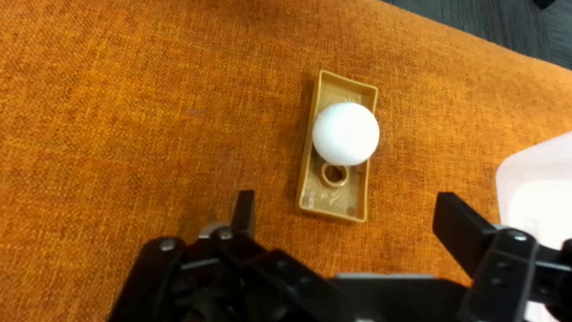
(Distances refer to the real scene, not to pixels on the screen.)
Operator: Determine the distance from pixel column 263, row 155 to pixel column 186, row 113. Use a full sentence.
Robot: The real-world distance between pixel column 263, row 155 and pixel column 186, row 113 is approximately 0.050 m.
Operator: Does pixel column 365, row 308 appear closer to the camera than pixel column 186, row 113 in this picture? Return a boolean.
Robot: true
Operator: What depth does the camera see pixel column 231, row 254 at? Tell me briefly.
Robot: The depth at pixel column 231, row 254 is 0.104 m.
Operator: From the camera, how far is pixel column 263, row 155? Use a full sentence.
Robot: Measured from the camera, pixel column 263, row 155 is 0.194 m away.
